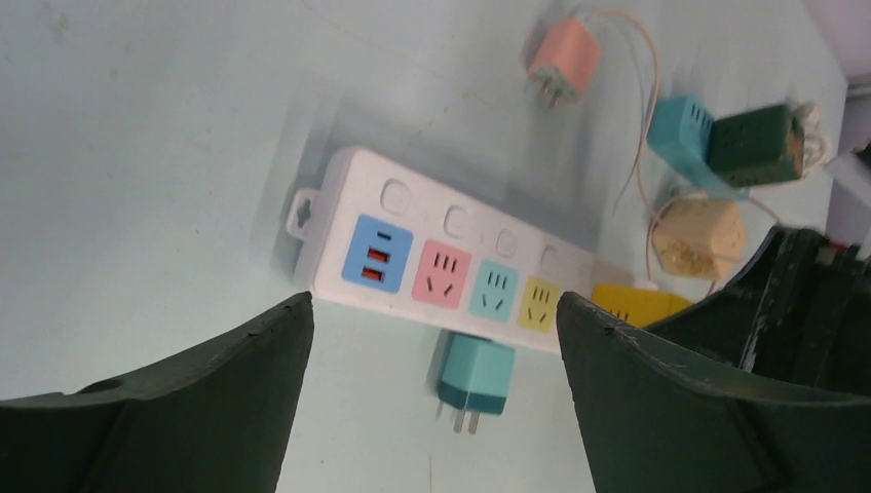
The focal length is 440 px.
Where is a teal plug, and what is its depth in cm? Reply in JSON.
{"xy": [479, 364], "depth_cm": 27.6}
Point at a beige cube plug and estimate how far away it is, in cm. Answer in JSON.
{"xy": [699, 230], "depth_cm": 39.0}
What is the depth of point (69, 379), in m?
0.183
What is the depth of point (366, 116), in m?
0.253
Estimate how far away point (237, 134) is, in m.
0.215
